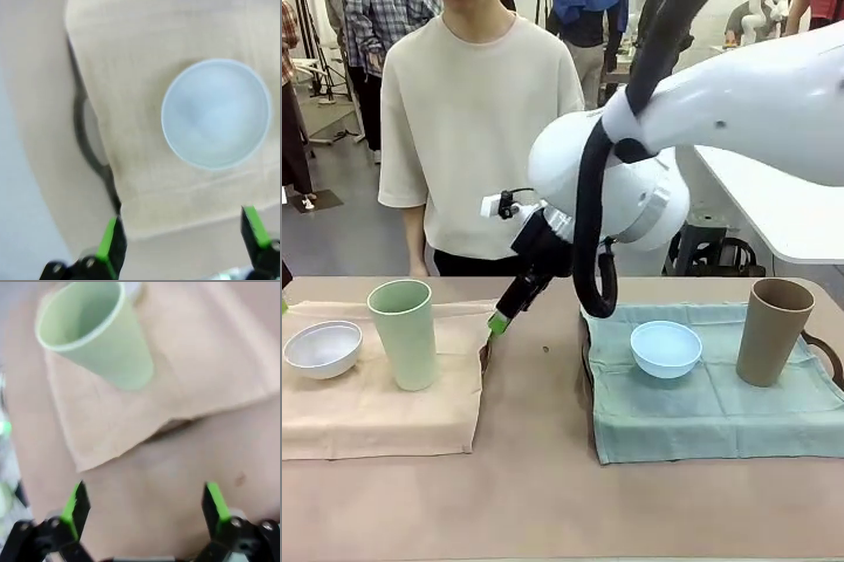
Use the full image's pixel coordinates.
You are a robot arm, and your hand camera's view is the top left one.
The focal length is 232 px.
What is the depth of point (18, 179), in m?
0.29
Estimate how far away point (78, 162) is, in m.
0.28
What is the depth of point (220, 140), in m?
0.28
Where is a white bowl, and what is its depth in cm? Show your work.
Location: (217, 113)
Opposite edges: (215, 59), (215, 169)
Apparent size = 169 - 59 = 110 px
Actual size ~ 13.1 cm
Depth = focal length * actual size / apparent size = 232 * 13.1 / 110 = 27.6 cm
